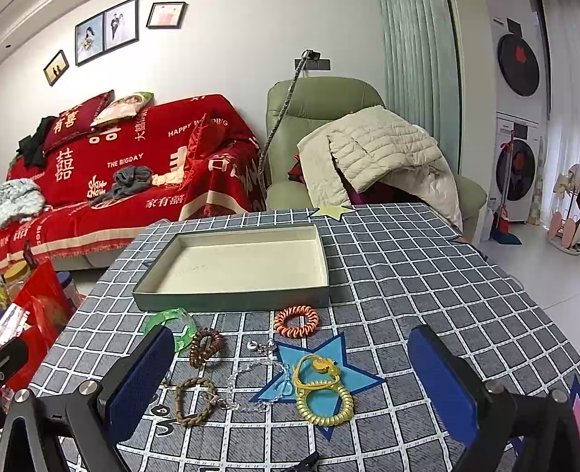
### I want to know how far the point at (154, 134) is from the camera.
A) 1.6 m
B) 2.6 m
A

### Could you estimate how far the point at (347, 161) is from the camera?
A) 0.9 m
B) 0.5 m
A

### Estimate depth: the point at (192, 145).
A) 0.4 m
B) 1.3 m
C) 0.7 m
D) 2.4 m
B

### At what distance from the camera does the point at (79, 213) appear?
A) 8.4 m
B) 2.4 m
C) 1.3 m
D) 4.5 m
C

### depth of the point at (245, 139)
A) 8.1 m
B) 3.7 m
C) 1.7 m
C

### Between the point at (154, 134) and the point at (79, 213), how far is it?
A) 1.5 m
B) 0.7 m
B

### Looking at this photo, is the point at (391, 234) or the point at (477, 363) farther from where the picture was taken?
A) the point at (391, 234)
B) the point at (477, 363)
A

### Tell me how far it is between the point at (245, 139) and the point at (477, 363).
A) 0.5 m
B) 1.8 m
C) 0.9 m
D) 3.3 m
B

